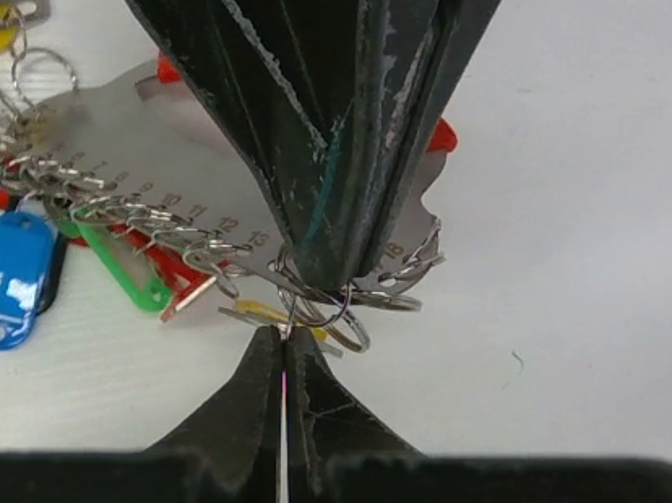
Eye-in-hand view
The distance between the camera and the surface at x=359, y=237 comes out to twelve centimetres.
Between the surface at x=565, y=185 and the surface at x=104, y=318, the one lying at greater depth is the surface at x=565, y=185.
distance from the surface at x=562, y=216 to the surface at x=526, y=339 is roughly six centimetres
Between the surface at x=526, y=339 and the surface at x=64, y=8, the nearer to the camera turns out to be the surface at x=64, y=8.
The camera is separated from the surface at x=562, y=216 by thirty centimetres.
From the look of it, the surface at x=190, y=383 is twenty-three centimetres from the camera.
